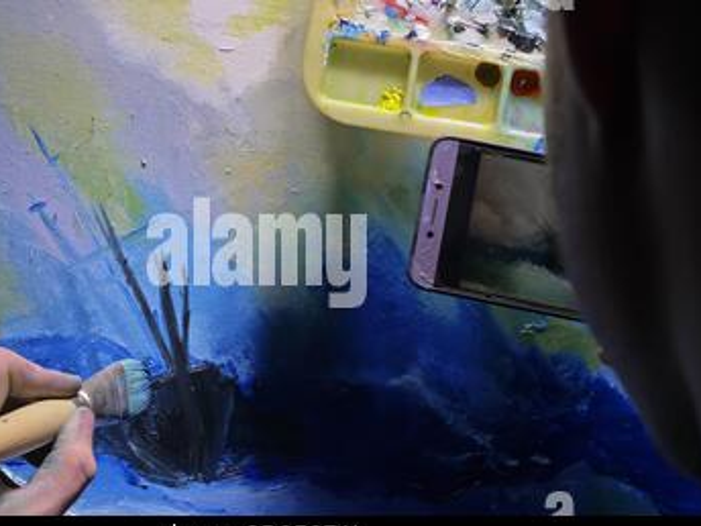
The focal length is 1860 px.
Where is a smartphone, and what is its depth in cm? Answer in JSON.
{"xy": [492, 229], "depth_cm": 93.4}
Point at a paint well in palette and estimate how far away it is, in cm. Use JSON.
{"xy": [453, 90], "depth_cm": 93.4}
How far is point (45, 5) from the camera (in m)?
0.94
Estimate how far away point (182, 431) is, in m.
0.96
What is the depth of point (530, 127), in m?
0.93
